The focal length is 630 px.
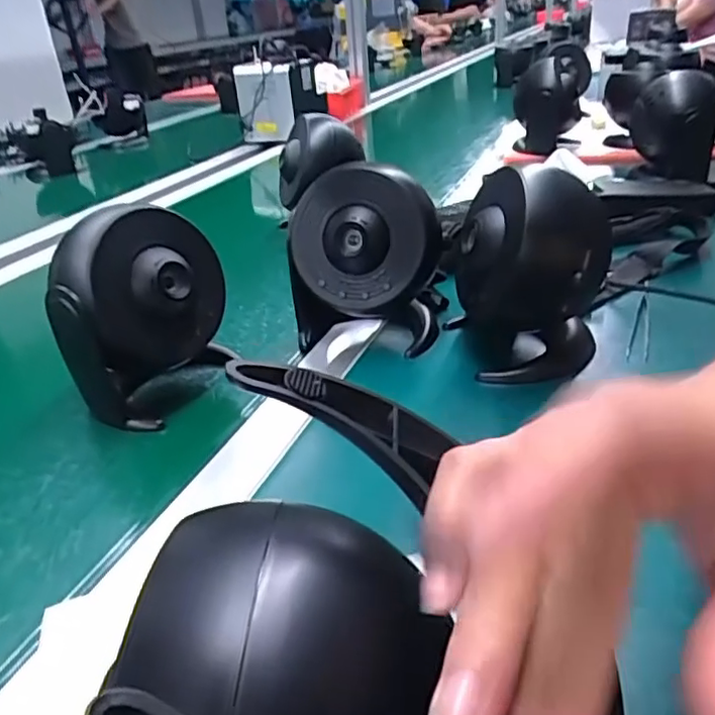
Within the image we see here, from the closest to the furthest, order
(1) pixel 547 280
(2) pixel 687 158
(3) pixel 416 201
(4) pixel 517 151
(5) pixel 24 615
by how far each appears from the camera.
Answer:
1. (5) pixel 24 615
2. (1) pixel 547 280
3. (3) pixel 416 201
4. (2) pixel 687 158
5. (4) pixel 517 151

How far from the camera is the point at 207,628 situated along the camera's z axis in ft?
0.536

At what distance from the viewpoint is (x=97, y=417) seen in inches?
17.28

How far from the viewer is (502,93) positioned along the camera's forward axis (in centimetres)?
187.8

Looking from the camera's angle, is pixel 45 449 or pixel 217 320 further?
pixel 217 320

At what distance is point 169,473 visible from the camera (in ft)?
1.289

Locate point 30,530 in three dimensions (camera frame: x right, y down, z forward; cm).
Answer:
(-18.1, 9.6, 35.1)

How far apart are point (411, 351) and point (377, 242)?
0.291 ft

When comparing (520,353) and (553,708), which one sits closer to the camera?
(553,708)

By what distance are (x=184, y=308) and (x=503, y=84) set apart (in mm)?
1728

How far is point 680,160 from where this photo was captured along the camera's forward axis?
82.8 cm

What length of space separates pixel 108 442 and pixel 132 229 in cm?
14.4

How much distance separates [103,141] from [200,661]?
4.972 ft

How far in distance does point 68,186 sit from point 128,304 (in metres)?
0.979

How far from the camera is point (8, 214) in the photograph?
139.7 centimetres

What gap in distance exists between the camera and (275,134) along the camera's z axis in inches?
49.90

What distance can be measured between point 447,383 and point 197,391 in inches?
7.27

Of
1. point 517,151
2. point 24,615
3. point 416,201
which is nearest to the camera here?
point 24,615

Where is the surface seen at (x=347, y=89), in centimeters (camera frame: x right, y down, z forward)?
(-2.3, -65.0, 153.8)

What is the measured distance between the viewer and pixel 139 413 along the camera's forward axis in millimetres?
438

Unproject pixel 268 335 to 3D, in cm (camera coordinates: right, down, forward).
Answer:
(-7.5, -1.8, 53.4)

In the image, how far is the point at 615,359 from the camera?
0.456 m

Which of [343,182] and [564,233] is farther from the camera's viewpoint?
[343,182]
